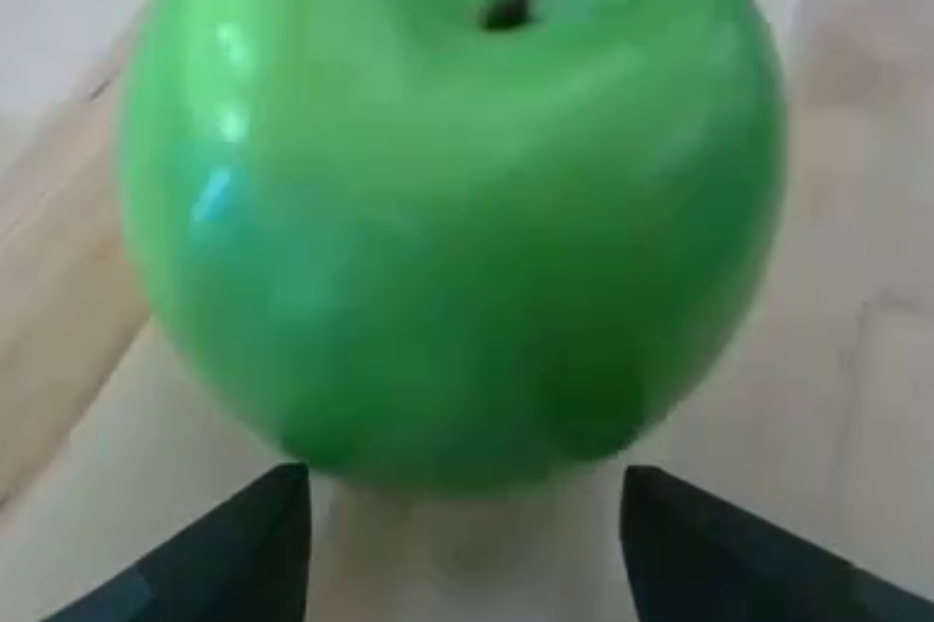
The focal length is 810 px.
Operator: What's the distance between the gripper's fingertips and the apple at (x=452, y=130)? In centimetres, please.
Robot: Looks like 5.3 cm.
